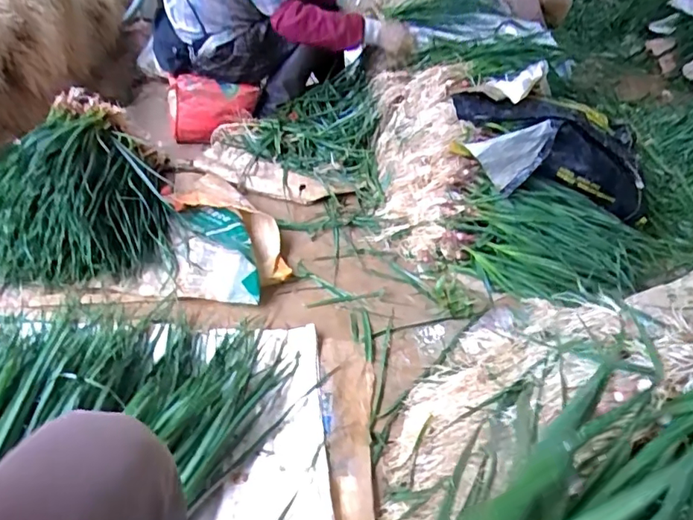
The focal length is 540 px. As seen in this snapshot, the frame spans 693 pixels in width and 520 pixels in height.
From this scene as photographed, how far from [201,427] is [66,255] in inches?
22.94

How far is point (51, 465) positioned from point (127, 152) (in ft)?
3.417

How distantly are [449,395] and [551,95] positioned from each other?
34.28 inches

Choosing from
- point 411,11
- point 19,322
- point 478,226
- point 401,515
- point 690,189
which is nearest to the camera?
point 401,515

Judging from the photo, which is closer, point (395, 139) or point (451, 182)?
point (451, 182)

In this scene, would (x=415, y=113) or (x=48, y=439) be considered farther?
(x=415, y=113)

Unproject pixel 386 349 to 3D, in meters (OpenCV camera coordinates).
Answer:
(0.082, 0.184, 1.120)

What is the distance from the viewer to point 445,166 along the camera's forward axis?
123.8 cm

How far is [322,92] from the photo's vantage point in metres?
1.667

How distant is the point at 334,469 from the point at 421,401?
182mm

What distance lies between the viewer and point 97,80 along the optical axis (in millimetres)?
2203

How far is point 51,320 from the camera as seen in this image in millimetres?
1042

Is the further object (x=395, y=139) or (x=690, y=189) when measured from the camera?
(x=690, y=189)

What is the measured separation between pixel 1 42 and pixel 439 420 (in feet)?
4.693

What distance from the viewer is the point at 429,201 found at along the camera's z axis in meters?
1.278

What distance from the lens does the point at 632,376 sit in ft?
1.514

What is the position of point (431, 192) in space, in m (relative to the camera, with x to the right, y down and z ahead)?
(0.197, -0.157, 1.266)

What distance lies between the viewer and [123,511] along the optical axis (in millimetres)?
388

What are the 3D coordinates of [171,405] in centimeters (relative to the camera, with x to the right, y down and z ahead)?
(-26.2, 21.7, 80.8)

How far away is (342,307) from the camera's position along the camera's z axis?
1143mm

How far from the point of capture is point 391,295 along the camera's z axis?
1.186m

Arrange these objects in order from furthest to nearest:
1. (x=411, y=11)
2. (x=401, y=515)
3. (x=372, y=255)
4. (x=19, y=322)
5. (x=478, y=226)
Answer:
(x=411, y=11), (x=372, y=255), (x=478, y=226), (x=19, y=322), (x=401, y=515)

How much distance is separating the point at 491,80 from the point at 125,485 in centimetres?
114.7
